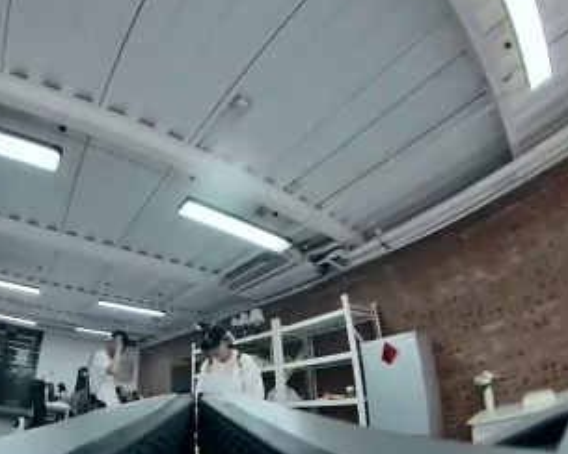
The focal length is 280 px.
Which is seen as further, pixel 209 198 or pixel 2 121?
pixel 209 198

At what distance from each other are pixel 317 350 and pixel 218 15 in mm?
3858

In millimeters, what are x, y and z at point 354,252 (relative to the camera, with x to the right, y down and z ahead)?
(846, 291, 3469)

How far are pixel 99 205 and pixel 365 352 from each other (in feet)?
10.435

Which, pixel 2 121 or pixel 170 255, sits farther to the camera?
pixel 170 255

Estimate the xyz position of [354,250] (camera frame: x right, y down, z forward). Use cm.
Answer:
(84.8, 27.0, 347.9)

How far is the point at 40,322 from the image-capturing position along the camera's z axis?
12.883 ft

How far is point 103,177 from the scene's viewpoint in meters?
2.282

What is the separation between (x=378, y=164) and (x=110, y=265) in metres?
3.763

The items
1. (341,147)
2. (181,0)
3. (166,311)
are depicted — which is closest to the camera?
(181,0)

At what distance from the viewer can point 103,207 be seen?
8.604 ft

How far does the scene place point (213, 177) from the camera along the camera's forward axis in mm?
2310

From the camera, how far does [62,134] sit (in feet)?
5.822

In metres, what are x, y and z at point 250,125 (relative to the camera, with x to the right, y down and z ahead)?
(-0.237, -0.805, 2.191)

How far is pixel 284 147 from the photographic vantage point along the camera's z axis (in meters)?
2.456

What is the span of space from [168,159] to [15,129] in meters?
1.353

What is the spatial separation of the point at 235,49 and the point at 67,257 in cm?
362.5

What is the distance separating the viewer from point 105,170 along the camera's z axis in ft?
7.249

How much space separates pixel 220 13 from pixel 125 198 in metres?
1.980

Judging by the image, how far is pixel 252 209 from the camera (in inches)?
122.44

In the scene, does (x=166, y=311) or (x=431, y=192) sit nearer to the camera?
(x=431, y=192)

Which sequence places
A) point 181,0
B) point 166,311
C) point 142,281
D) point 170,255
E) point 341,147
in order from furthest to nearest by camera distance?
1. point 166,311
2. point 142,281
3. point 170,255
4. point 341,147
5. point 181,0

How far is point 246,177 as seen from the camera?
2.559 m
